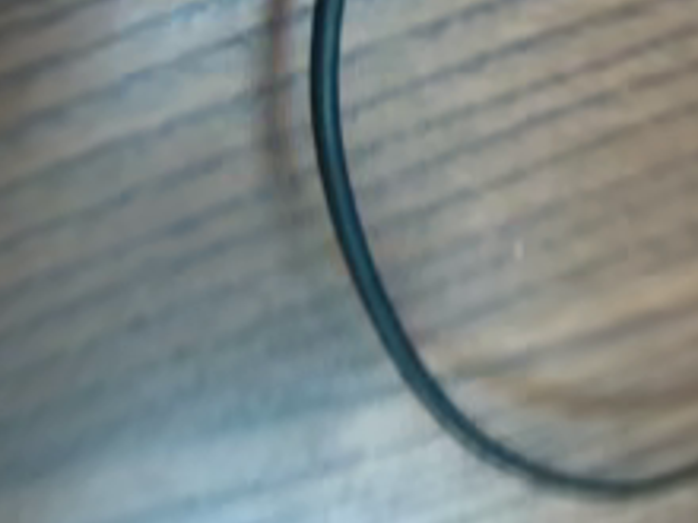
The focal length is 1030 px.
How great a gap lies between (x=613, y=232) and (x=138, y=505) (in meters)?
0.098

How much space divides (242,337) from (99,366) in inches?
0.89

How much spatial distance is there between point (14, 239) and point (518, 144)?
0.272 ft

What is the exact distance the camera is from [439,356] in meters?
0.190

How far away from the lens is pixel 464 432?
19.5cm

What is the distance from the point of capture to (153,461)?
182 mm

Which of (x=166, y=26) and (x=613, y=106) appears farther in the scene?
(x=613, y=106)

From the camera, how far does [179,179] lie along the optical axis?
0.169m

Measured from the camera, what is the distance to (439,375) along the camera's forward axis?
0.191m

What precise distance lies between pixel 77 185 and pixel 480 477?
0.092 m

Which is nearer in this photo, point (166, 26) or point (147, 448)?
point (166, 26)

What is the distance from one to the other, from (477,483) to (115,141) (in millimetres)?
93

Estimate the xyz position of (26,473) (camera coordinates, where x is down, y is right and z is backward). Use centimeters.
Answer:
(3.4, -5.0, -17.7)

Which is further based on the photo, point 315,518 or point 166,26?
point 315,518

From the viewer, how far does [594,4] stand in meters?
0.176

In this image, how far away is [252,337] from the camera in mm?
180

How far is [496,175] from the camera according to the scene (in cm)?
18.2

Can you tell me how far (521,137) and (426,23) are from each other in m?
0.027

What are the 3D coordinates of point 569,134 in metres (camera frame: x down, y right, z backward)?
(-0.023, 0.040, -0.183)

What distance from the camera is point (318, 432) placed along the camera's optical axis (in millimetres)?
189

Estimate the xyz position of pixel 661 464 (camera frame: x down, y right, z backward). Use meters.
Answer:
(0.043, 0.066, -0.211)
